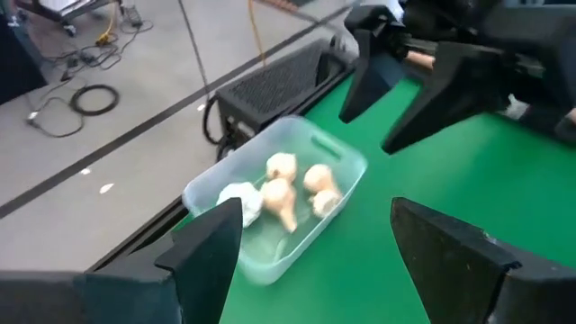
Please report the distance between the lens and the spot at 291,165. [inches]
16.2 inches.
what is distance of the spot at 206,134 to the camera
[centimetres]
Looks like 142.0 centimetres.
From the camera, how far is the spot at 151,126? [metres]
That's 1.728 metres.
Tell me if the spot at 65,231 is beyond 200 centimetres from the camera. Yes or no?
No.
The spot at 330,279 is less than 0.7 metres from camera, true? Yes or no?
Yes.
